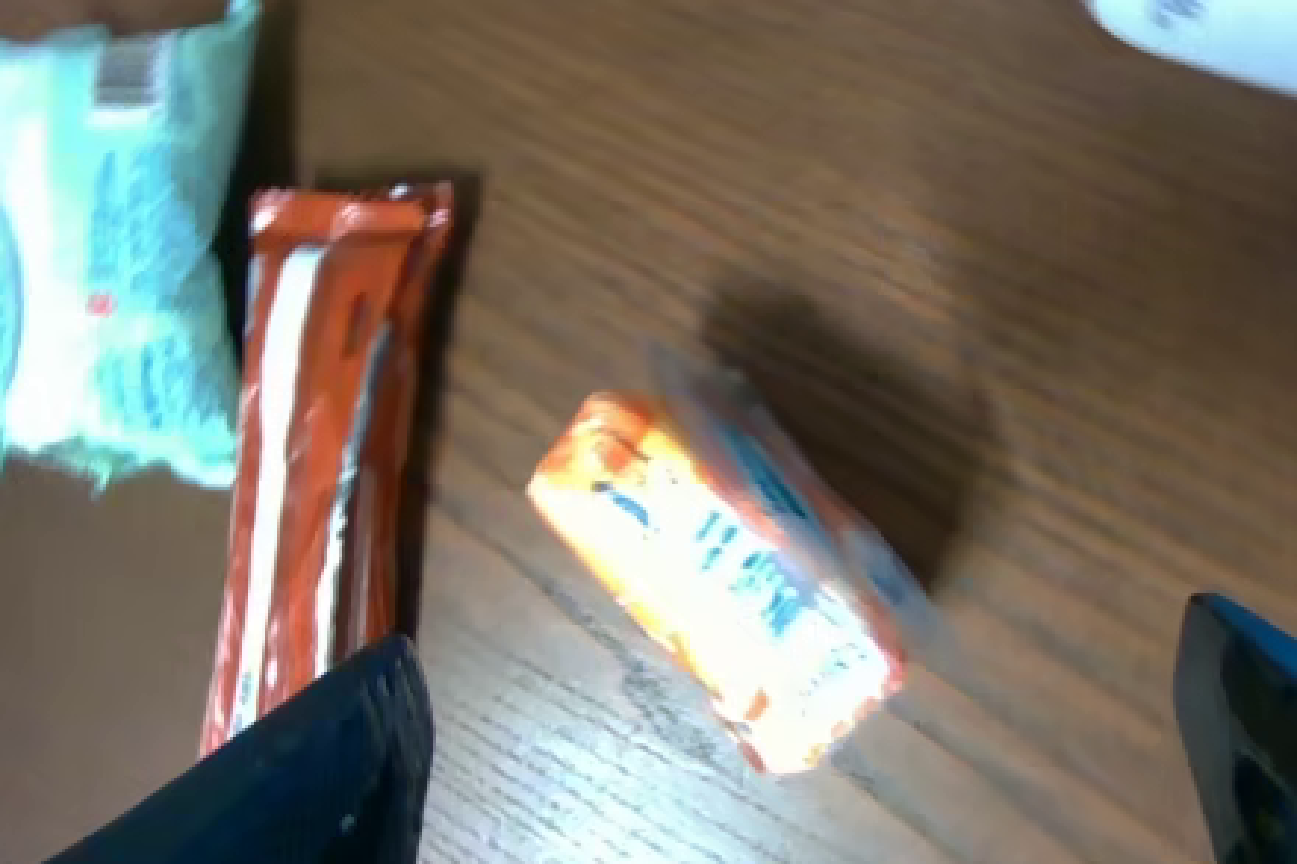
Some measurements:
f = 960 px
If a vertical line swept across the image from right to left, which would it hit last: the teal snack packet at (72,349) or the orange packet at (747,570)?
Options: the orange packet | the teal snack packet

the teal snack packet

Suppose the image were accidentally flipped horizontally. Would the orange packet at (747,570) then show up to the left or right of the teal snack packet at (72,349)?
Options: right | left

left

If the picture were mirrored top-to-bottom, would the teal snack packet at (72,349) then sit nearer the top edge than the orange packet at (747,570)?
Options: yes | no

no

Working up from the photo's lower edge, would the teal snack packet at (72,349) be met sooner than the orange packet at (747,570)?
Options: no | yes

no

